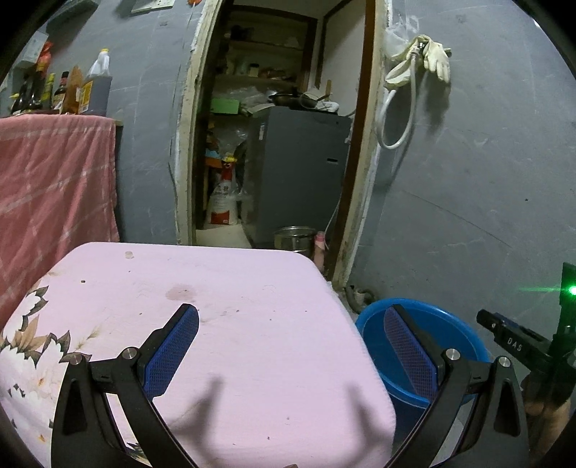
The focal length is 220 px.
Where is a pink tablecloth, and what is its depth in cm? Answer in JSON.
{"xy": [234, 324], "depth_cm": 21.0}
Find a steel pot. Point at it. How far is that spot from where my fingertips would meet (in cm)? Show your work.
Where the fingertips would meet: at (289, 300), depth ≈ 13.1 cm
Steel pot: at (293, 237), depth ≈ 104.6 cm
Ahead = object depth − fingertip depth = 104.6 − 13.1 = 91.5 cm
Right of the fingertips ≈ 2.0 cm
Down from the fingertips ≈ -5.9 cm
Distance = √(ahead² + right² + down²) = √(91.5² + 2.0² + (-5.9)²) = 91.7 cm
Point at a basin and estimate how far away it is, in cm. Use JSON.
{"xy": [461, 335], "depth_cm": 31.3}
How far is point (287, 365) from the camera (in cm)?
17.2
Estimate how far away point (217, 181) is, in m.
1.590
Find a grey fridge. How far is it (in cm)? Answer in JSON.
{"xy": [299, 172], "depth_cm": 114.5}
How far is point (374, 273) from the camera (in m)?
0.991
